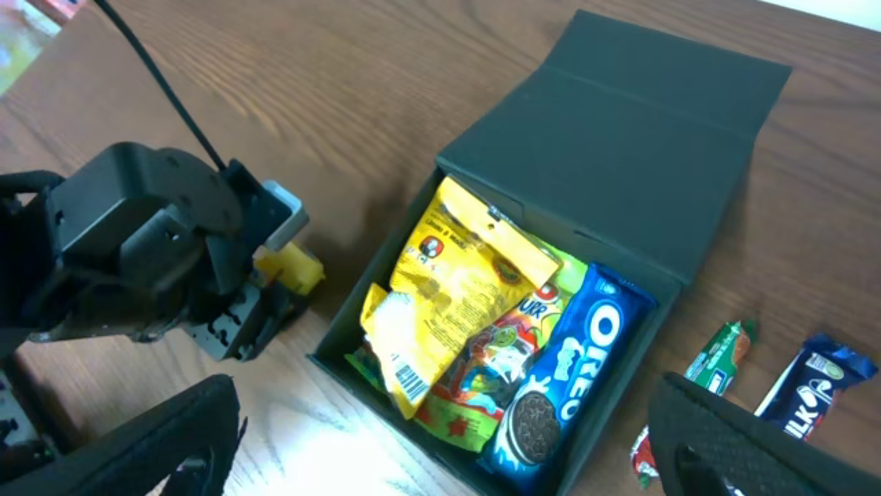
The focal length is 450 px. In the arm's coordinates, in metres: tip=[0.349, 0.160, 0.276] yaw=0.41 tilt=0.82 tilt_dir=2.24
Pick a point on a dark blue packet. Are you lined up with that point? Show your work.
Dark blue packet: pixel (828, 367)
Going straight down, the gripper lands at: (527, 412)
Offset right in the picture ≈ 0.196 m
Offset up in the picture ≈ 0.028 m
Picture right, in the arm's axes = (cos(yaw), sin(yaw)) = (cos(0.41), sin(0.41)) = (0.917, 0.399)
Picture up, in the arm's axes = (-sin(yaw), cos(yaw)) = (-0.399, 0.917)
Move = offset right × picture right + offset up × picture up = 0.196 × (0.917, 0.399) + 0.028 × (-0.399, 0.917) = (0.169, 0.104) m
Goal = tip + move = (0.349, 0.160) + (0.169, 0.104) = (0.518, 0.264) m
Distance to move = √(0.169² + 0.104²) = 0.198 m
Lined up (within 0.02 m)? 0.198 ≥ 0.02, so no
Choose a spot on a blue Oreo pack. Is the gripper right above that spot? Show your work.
Blue Oreo pack: pixel (610, 303)
Going straight down, the gripper lands at: (527, 412)
Offset right in the picture ≈ 0.065 m
Offset up in the picture ≈ 0.073 m
Picture right, in the arm's axes = (cos(yaw), sin(yaw)) = (cos(0.41), sin(0.41)) = (0.917, 0.399)
Picture up, in the arm's axes = (-sin(yaw), cos(yaw)) = (-0.399, 0.917)
Move = offset right × picture right + offset up × picture up = 0.065 × (0.917, 0.399) + 0.073 × (-0.399, 0.917) = (0.030, 0.093) m
Goal = tip + move = (0.349, 0.160) + (0.030, 0.093) = (0.379, 0.253) m
Distance to move = √(0.030² + 0.093²) = 0.098 m
Lined up (within 0.02 m)? 0.098 ≥ 0.02, so no
